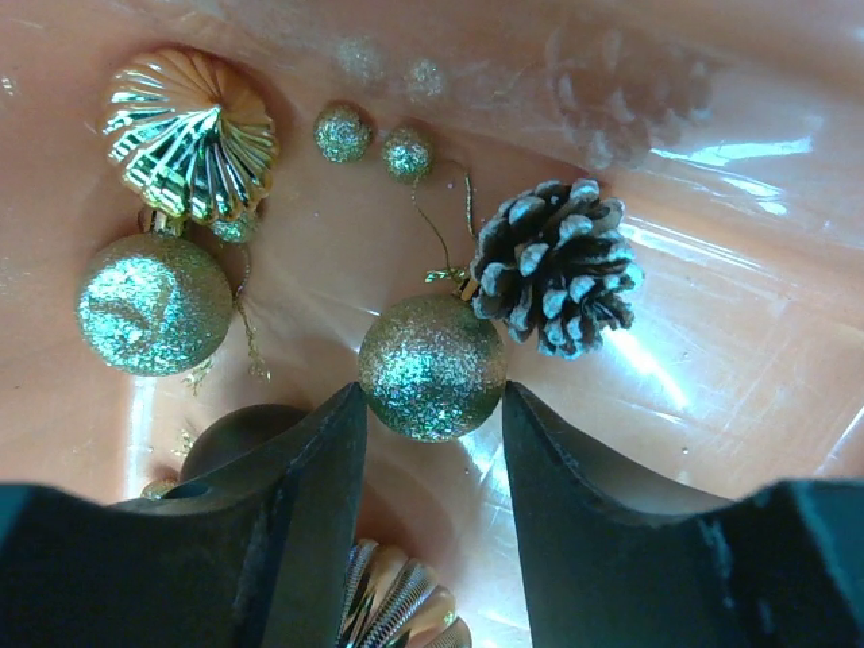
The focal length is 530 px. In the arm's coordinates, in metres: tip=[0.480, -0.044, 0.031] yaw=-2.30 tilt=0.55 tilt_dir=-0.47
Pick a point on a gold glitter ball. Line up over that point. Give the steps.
Gold glitter ball: pixel (432, 367)
Where the gripper would land: (431, 398)
Gap right in the image ≈ 0.003 m
Gap up in the image ≈ 0.015 m
Image right, in the arm's axes = (cos(yaw), sin(yaw)) = (cos(-2.30), sin(-2.30)) = (-0.666, -0.746)
Image up, in the arm's axes = (-sin(yaw), cos(yaw)) = (0.746, -0.666)
Move = gap right × image right + gap up × image up = 0.003 × (-0.666, -0.746) + 0.015 × (0.746, -0.666) = (0.009, -0.012) m
Target = tip + move = (0.480, -0.044) + (0.009, -0.012) = (0.489, -0.056) m
Distance to move = √(0.009² + (-0.012)²) = 0.015 m
Lined up before moving (within 0.02 m)? 0.015 < 0.02, so yes
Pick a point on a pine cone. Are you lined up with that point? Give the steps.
Pine cone: pixel (556, 267)
Where the gripper would land: (431, 398)
Gap right in the image ≈ 0.031 m
Gap up in the image ≈ 0.042 m
Image right, in the arm's axes = (cos(yaw), sin(yaw)) = (cos(-2.30), sin(-2.30)) = (-0.666, -0.746)
Image up, in the arm's axes = (-sin(yaw), cos(yaw)) = (0.746, -0.666)
Move = gap right × image right + gap up × image up = 0.031 × (-0.666, -0.746) + 0.042 × (0.746, -0.666) = (0.011, -0.051) m
Target = tip + move = (0.480, -0.044) + (0.011, -0.051) = (0.491, -0.095) m
Distance to move = √(0.011² + (-0.051)²) = 0.052 m
Lined up (within 0.02 m)? 0.052 ≥ 0.02, so no
